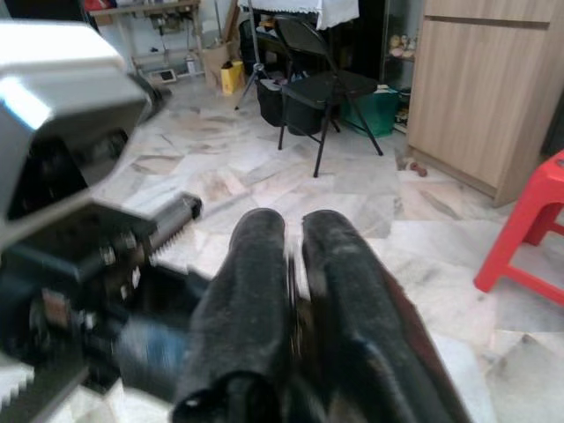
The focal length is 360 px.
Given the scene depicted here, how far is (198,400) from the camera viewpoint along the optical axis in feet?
0.20

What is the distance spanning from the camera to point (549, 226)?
1.18 meters

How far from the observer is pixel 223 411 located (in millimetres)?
60

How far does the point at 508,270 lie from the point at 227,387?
121.1 cm

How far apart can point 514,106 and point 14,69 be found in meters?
1.51

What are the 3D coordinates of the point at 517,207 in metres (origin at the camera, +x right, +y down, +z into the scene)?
(0.661, 0.008, 0.984)

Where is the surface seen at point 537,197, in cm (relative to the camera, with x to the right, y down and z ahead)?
(68.4, -1.8, 94.0)

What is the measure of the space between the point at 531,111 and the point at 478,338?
825 mm

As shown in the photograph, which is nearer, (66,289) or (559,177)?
(66,289)

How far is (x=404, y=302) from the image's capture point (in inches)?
2.88

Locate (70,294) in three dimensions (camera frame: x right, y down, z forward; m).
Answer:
(-0.069, 0.029, 0.114)

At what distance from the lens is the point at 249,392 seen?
0.201 feet

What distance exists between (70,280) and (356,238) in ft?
0.31

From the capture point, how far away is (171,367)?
3.58 inches

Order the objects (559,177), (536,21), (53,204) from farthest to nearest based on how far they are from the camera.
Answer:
(536,21), (559,177), (53,204)

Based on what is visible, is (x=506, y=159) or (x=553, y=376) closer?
(x=553, y=376)

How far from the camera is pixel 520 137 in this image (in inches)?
51.21

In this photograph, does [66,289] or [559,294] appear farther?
[559,294]

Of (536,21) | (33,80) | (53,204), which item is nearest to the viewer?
(33,80)

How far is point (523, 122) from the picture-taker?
49.73 inches

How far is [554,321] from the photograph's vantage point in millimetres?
1033

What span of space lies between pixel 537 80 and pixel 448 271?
710 millimetres
